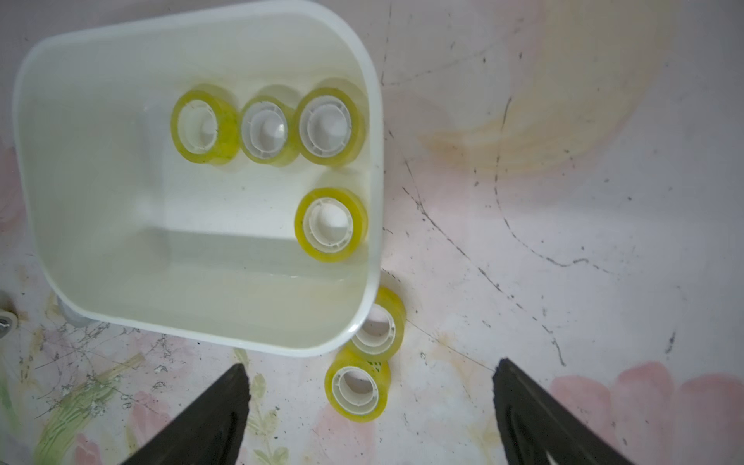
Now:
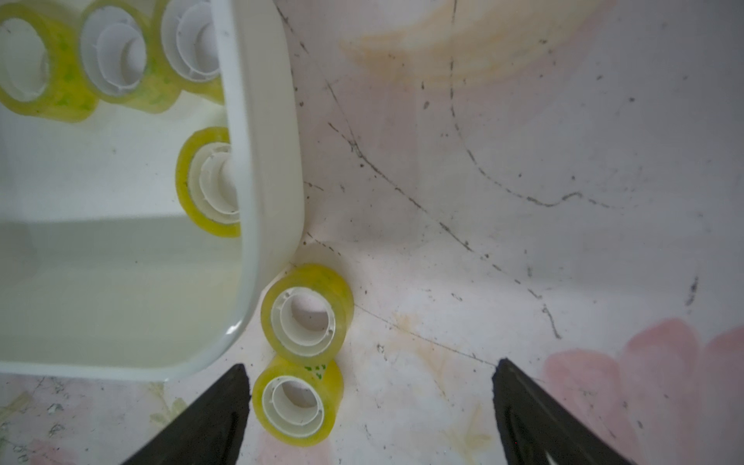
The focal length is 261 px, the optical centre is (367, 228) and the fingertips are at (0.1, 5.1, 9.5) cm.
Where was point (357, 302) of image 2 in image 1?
[409, 318]
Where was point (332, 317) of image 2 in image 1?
[393, 327]
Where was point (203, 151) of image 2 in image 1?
[316, 201]
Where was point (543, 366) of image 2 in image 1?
[550, 385]
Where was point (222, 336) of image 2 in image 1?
[343, 333]
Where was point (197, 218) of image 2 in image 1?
[305, 246]
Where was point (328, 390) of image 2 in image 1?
[383, 381]
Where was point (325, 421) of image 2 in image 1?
[378, 405]
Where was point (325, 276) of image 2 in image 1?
[389, 296]
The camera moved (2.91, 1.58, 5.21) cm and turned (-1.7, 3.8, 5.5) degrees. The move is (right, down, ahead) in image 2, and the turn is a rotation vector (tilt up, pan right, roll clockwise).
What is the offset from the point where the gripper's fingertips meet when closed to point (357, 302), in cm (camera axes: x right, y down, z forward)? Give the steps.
Same point in image 1: (409, 318)
Lens distortion: small
Without the rotation = (409, 318) rotated by (1.7, -3.8, -5.5) degrees = (399, 305)
Disparity in x = 399 - 357 = 42 px
Pixels from centre = 399 - 367 = 32 px
Depth = (focal length * move right - pixels from centre * move ahead) / disparity = (261 * 2.91 - 32 * 5.21) / 42 = (759.51 - 166.72) / 42 = 592.79 / 42 = 14.1 cm
Right of the camera: about -0.6 cm
Down from the camera: about 3.7 cm
From the fingertips = (right, down, depth) - fingertips = (-0.6, 3.7, 14.1) - (0.1, 5.1, 9.5) = (-0.7, -1.4, 4.6) cm
Between the fingers? no
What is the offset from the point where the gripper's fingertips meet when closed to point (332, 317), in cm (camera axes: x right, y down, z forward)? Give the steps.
Same point in image 1: (393, 327)
Lens distortion: small
Without the rotation = (393, 327) rotated by (1.7, -3.8, -5.5) degrees = (384, 316)
Disparity in x = 384 - 332 = 52 px
Pixels from centre = 384 - 367 = 17 px
Depth = (focal length * move right - pixels from centre * move ahead) / disparity = (261 * 2.91 - 17 * 5.21) / 52 = (759.51 - 88.57) / 52 = 670.94 / 52 = 12.9 cm
Right of the camera: about -1.8 cm
Down from the camera: about 4.1 cm
From the fingertips = (right, down, depth) - fingertips = (-1.8, 4.1, 12.9) - (0.1, 5.1, 9.5) = (-1.9, -1.0, 3.4) cm
Between the fingers? no
